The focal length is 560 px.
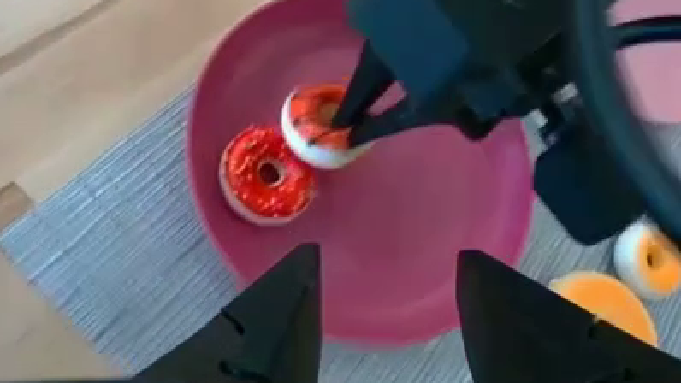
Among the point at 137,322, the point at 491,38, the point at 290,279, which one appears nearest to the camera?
the point at 290,279

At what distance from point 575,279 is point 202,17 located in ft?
0.91

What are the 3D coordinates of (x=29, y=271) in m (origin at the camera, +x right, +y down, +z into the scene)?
(-0.150, 0.038, 0.269)

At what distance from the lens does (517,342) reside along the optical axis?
0.264 feet

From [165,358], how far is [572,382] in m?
0.05

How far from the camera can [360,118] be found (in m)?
0.26

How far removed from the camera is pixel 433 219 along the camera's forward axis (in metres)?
0.34

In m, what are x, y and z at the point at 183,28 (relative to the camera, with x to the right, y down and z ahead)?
(-0.092, -0.096, 0.324)

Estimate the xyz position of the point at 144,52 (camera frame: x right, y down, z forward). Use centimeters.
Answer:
(-11.1, -7.9, 31.3)

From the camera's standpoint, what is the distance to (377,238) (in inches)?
12.76

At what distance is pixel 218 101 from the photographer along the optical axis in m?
0.30

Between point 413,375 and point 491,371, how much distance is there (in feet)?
0.79

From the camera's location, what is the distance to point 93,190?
0.29 m

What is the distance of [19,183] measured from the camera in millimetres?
278

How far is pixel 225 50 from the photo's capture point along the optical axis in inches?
11.77

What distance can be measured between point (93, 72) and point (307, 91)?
0.400 ft

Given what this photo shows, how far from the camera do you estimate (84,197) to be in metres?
0.28

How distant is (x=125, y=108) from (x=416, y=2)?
0.654ft

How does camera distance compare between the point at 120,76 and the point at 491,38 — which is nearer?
the point at 491,38

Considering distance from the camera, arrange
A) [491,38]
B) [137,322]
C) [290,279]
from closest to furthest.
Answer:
1. [290,279]
2. [491,38]
3. [137,322]

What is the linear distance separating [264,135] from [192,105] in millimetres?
40

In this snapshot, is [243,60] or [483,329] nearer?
[483,329]

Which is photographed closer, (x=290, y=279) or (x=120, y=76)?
(x=290, y=279)
